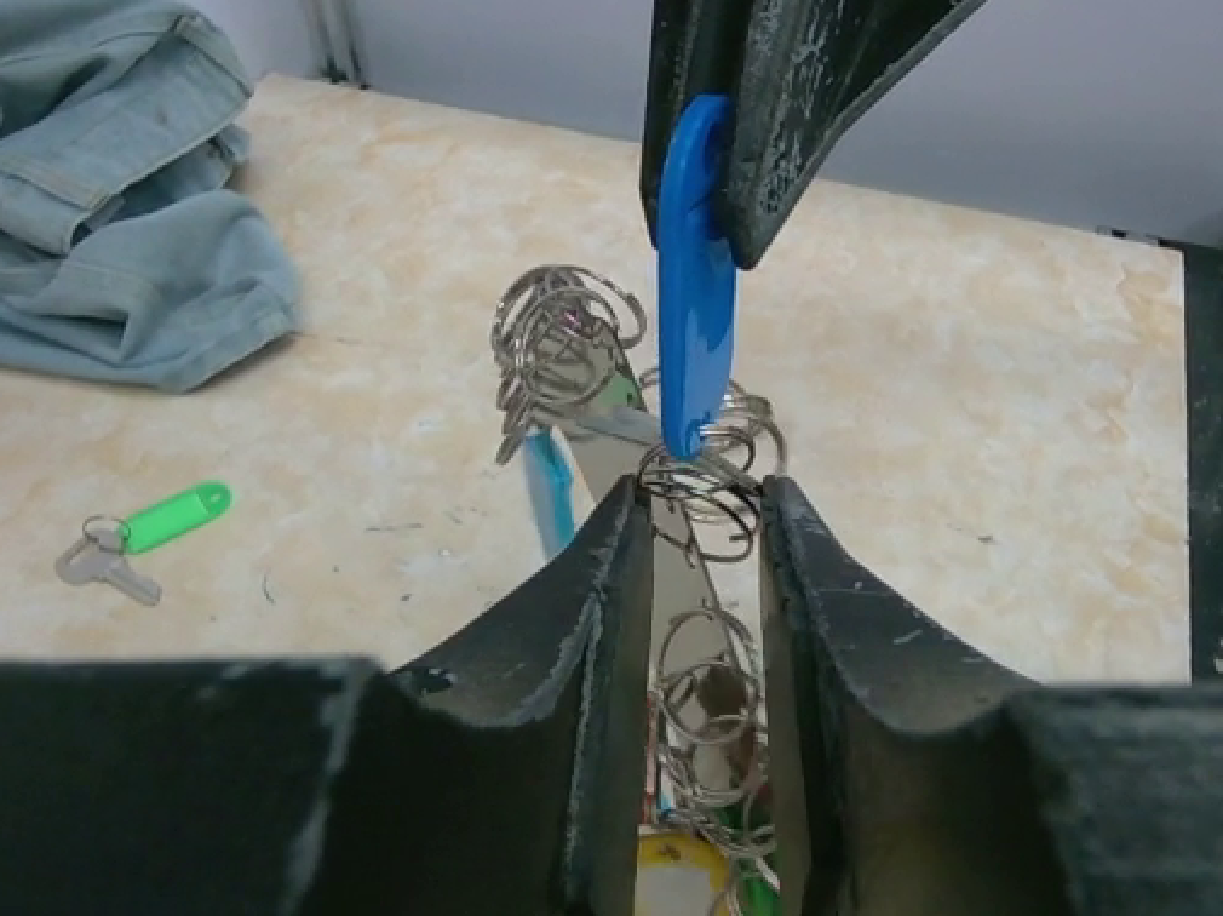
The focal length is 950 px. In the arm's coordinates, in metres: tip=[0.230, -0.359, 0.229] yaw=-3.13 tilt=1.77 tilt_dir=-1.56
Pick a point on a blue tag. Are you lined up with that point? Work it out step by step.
Blue tag: pixel (698, 275)
Where the gripper would land if lowered vertically: (708, 501)
Offset right in the picture ≈ -0.001 m
Offset up in the picture ≈ -0.010 m (as if seen from straight overhead; perspective puts the point's pixel above the landing spot)
Picture right, in the arm's axes = (cos(yaw), sin(yaw)) = (cos(-3.13), sin(-3.13)) = (-1.000, -0.012)
Picture up, in the arm's axes = (-sin(yaw), cos(yaw)) = (0.012, -1.000)
Move = offset right × picture right + offset up × picture up = -0.001 × (-1.000, -0.012) + (-0.010) × (0.012, -1.000) = (0.001, 0.010) m
Target = tip + move = (0.230, -0.359) + (0.001, 0.010) = (0.231, -0.349) m
Length of the move = √(0.001² + 0.010²) = 0.010 m
Lined up (within 0.02 m)? 0.010 < 0.02, so yes
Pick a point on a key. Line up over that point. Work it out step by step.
Key: pixel (90, 560)
Where the gripper would land if lowered vertically: (708, 501)
Offset right in the picture ≈ -0.266 m
Offset up in the picture ≈ 0.155 m (as if seen from straight overhead; perspective puts the point's pixel below the landing spot)
Picture right, in the arm's axes = (cos(yaw), sin(yaw)) = (cos(-3.13), sin(-3.13)) = (-1.000, -0.012)
Picture up, in the arm's axes = (-sin(yaw), cos(yaw)) = (0.012, -1.000)
Move = offset right × picture right + offset up × picture up = -0.266 × (-1.000, -0.012) + 0.155 × (0.012, -1.000) = (0.268, -0.152) m
Target = tip + move = (0.230, -0.359) + (0.268, -0.152) = (0.498, -0.511) m
Length of the move = √(0.268² + (-0.152)²) = 0.308 m
Lined up to begin with (within 0.02 m)? 0.308 ≥ 0.02, so no
